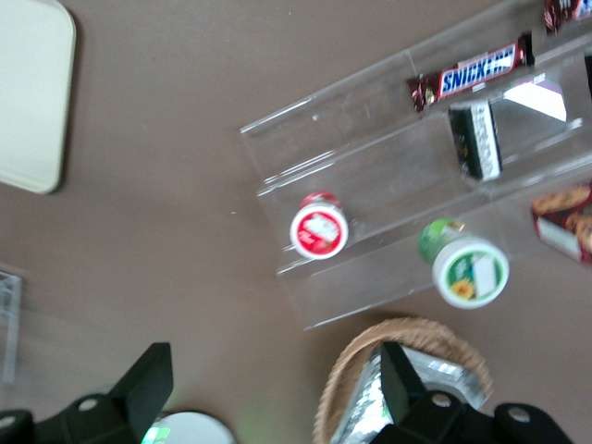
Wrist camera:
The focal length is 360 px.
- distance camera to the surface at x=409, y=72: 460 mm
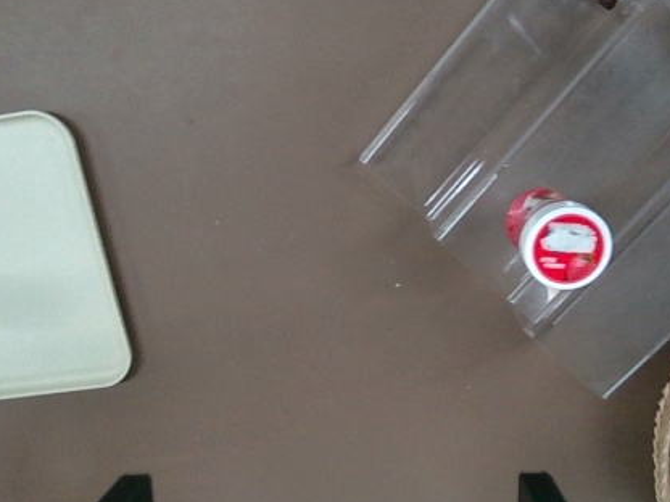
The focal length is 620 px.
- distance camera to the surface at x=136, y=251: 592 mm
